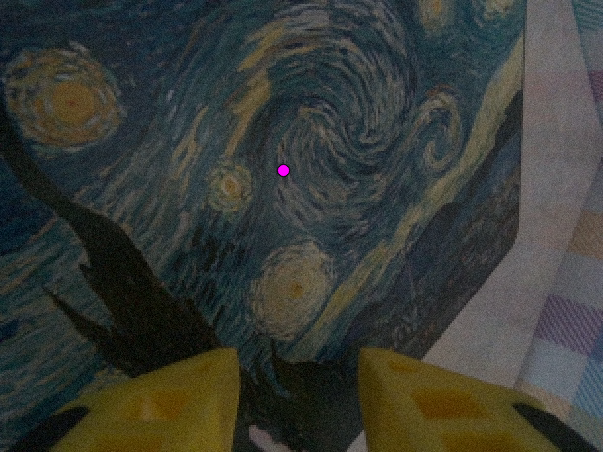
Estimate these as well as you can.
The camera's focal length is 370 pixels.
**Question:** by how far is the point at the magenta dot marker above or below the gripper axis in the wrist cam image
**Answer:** Approximately 43 mm up.

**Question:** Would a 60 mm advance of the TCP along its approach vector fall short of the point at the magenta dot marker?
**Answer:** no

